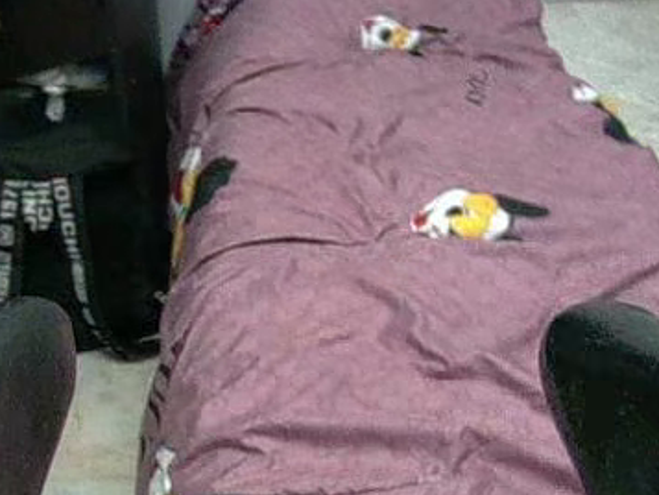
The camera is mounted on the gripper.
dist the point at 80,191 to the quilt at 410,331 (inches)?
Somewhere around 24.4 in.
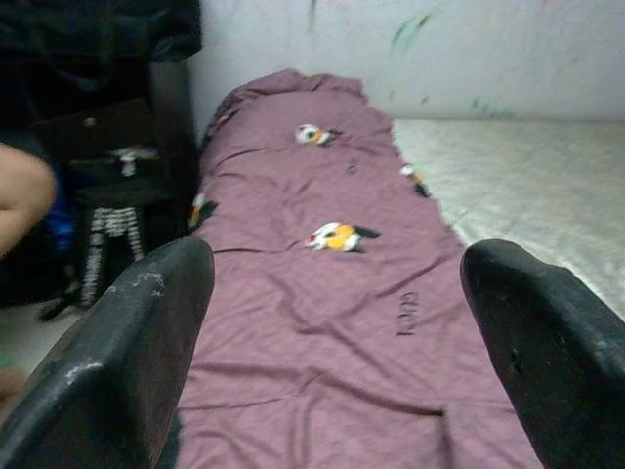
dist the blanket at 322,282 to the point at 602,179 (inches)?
Somewhere around 33.9 in.
